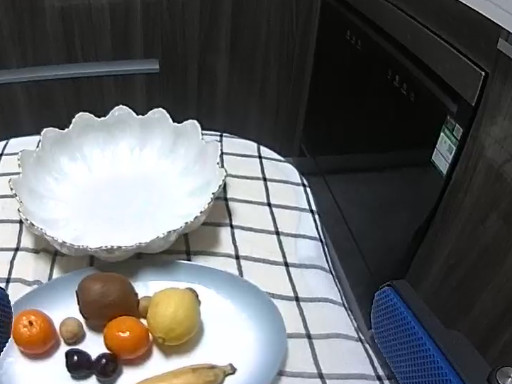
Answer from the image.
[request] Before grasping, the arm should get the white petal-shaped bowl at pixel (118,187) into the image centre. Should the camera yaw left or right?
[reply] left
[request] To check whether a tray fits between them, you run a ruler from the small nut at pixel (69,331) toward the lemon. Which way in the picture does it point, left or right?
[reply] right
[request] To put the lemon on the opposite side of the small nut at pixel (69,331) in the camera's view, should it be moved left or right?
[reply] left
